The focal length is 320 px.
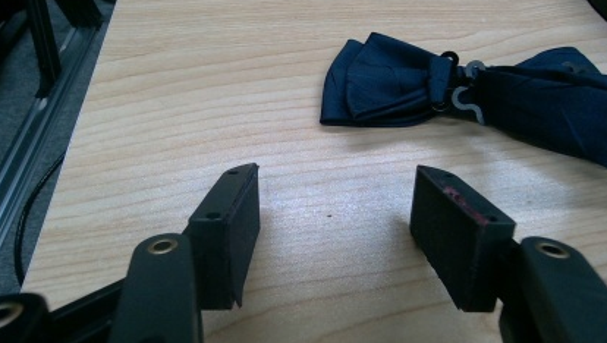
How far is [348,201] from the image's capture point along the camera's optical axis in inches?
4.46

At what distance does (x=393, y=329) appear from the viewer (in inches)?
3.64

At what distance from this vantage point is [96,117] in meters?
0.132

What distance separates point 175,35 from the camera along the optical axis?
0.521 feet

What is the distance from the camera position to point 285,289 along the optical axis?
9.8 centimetres

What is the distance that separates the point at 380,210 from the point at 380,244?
0.012 metres

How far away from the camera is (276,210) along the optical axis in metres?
0.111

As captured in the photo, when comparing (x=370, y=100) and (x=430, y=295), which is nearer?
(x=430, y=295)

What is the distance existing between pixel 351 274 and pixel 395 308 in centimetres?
1.6

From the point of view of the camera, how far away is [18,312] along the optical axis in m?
0.052

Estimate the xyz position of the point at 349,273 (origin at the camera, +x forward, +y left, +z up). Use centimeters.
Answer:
(10.1, -1.5, -3.2)

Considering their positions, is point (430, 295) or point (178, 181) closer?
point (430, 295)

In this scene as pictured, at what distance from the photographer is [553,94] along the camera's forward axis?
92mm

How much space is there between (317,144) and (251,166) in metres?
0.039

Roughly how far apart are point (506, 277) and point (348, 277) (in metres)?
0.046

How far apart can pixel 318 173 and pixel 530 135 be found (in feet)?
0.237

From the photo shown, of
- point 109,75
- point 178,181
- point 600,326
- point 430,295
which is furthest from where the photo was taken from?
point 109,75

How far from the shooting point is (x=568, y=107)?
0.296ft

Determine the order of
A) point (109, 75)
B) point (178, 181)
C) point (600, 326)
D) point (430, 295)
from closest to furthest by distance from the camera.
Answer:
point (600, 326) → point (430, 295) → point (178, 181) → point (109, 75)

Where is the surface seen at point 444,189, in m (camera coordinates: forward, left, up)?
(0.078, -0.035, -0.005)

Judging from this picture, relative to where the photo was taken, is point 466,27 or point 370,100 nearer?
point 370,100

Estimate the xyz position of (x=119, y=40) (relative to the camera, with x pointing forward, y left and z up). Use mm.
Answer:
(157, 91, 65)

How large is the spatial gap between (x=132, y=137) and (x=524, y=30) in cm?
19.6
